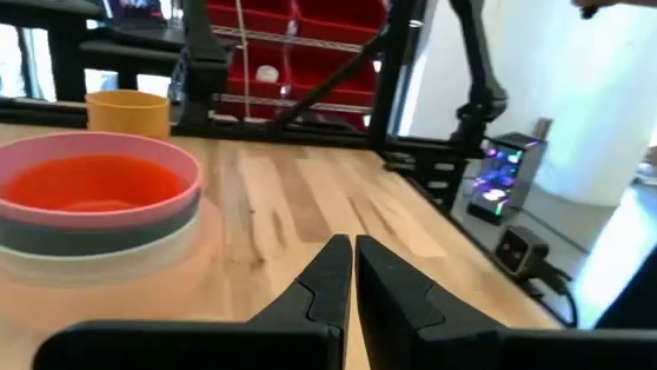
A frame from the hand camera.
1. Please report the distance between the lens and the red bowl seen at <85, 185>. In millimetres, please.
Somewhere near 324 mm.
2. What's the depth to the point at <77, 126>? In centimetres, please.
Approximately 65.9 cm.
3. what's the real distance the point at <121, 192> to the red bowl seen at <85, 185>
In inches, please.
~1.2 in
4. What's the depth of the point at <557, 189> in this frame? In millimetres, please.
Around 3408 mm.
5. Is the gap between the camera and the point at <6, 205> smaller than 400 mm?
yes
